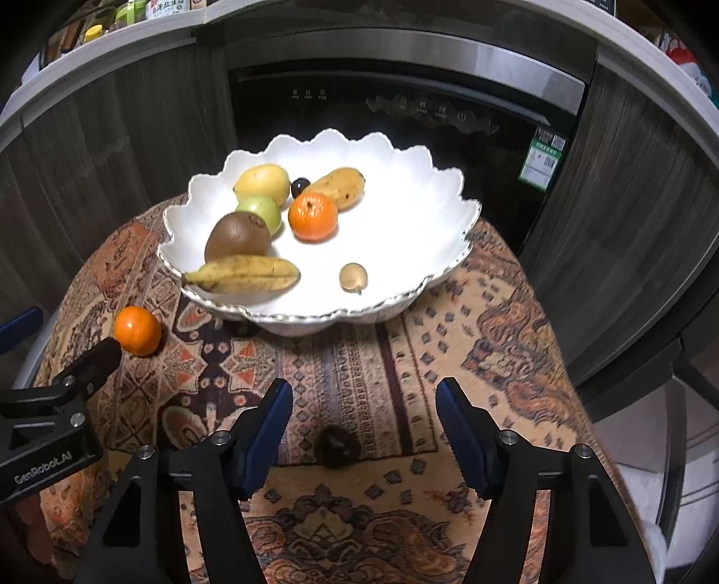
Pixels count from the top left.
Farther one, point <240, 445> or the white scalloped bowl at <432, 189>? white scalloped bowl at <432, 189>
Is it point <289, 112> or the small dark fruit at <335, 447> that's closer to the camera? small dark fruit at <335, 447>
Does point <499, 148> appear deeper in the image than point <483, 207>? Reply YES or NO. NO.
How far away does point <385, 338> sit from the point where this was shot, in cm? 21.1
